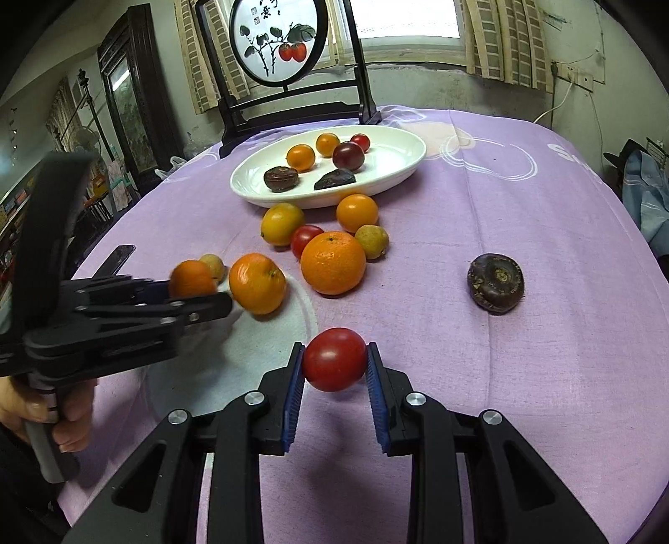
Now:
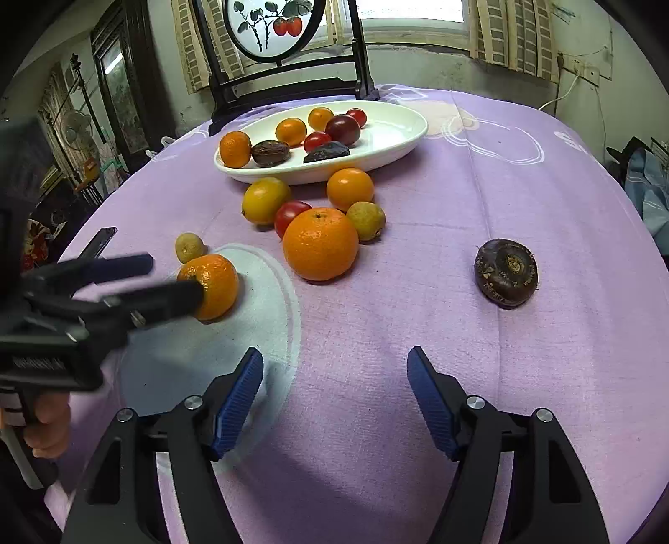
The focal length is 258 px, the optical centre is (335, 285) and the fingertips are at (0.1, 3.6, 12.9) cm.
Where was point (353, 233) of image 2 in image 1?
[361, 253]
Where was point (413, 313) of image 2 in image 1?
[414, 320]
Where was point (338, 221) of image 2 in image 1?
[348, 243]
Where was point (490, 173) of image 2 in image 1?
[484, 190]
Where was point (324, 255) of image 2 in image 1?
[337, 272]
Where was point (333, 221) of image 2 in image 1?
[343, 243]
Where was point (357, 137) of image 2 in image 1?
[362, 162]
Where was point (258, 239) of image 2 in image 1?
[276, 259]
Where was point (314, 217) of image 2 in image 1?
[327, 240]
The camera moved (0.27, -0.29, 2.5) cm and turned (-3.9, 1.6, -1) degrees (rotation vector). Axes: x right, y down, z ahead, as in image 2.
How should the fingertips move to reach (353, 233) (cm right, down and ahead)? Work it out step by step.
Match in image 1: (361, 253)
Lens distortion: small
With the camera's turn undone = (361, 253) rotated by (3.9, -1.6, 1) degrees = (355, 235)
Disparity in x = 355 - 353 = 2 px, too small to triangulate
Estimated depth ≈ 15.0 cm
Right of the camera = (x - centre x) × depth / focal length = (353 - 335) × 15.0 / 258 = 1.0 cm
Down from the camera = (y - centre y) × depth / focal length = (233 - 285) × 15.0 / 258 = -3.0 cm
From the fingertips = (right, down, depth) - fingertips = (1.0, -3.0, 15.0) - (0.1, 3.6, 12.9) = (0.9, -6.6, 2.1) cm
Between the fingers? no
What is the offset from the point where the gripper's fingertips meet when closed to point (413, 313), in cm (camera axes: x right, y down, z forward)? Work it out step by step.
Match in image 1: (414, 320)
Lens distortion: too large to triangulate
Estimated depth ≈ 13.9 cm
Right of the camera = (x - centre x) × depth / focal length = (413 - 335) × 13.9 / 258 = 4.2 cm
Down from the camera = (y - centre y) × depth / focal length = (313 - 285) × 13.9 / 258 = 1.5 cm
From the fingertips = (right, down, depth) - fingertips = (4.2, 1.5, 13.9) - (0.1, 3.6, 12.9) = (4.1, -2.1, 1.0) cm
Between the fingers? maybe
